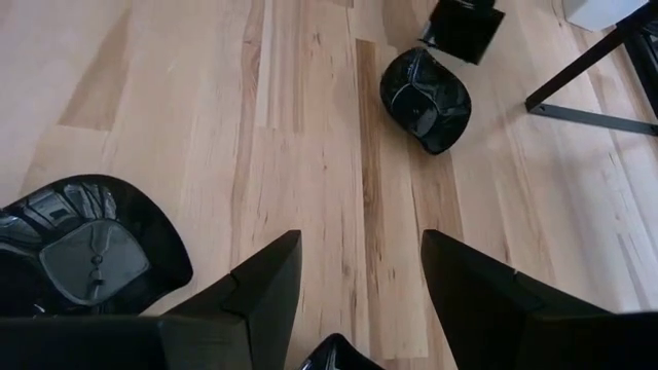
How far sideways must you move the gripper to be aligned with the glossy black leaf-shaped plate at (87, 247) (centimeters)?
15.7 cm left
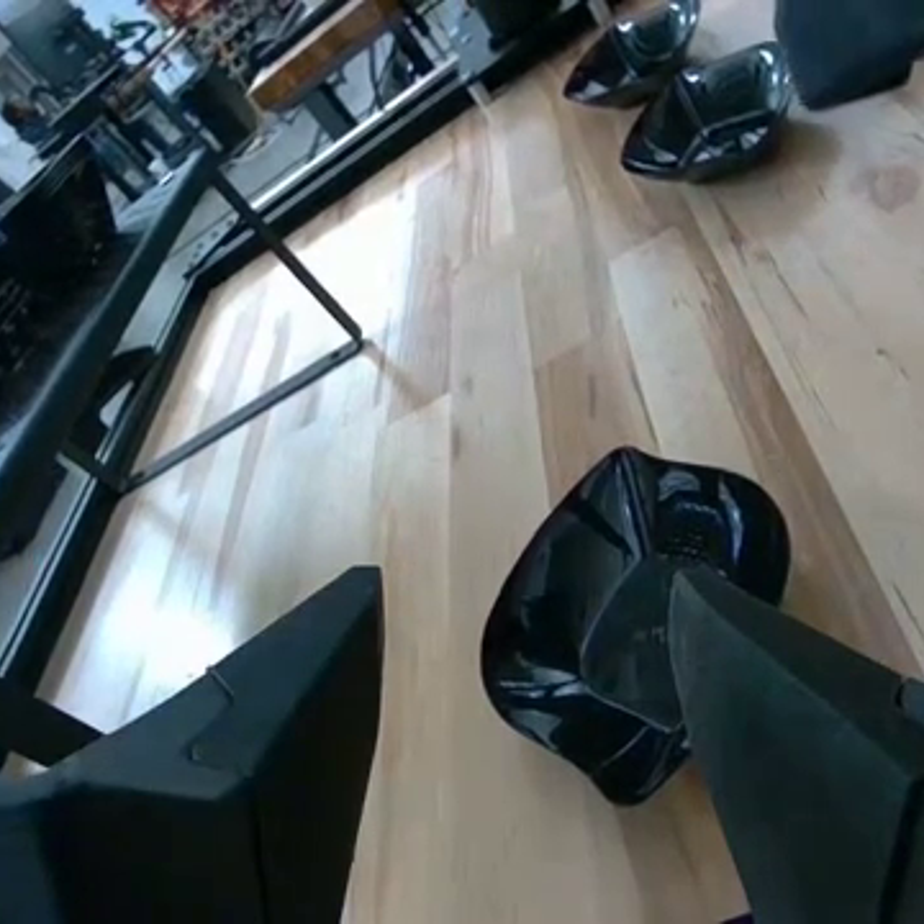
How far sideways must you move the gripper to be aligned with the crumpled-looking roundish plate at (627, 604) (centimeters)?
3.7 cm right
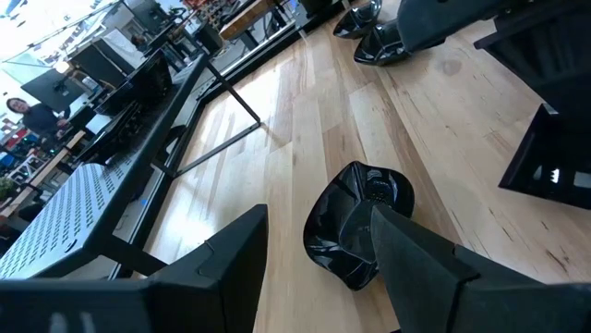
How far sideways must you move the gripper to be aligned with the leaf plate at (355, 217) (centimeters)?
3.7 cm right
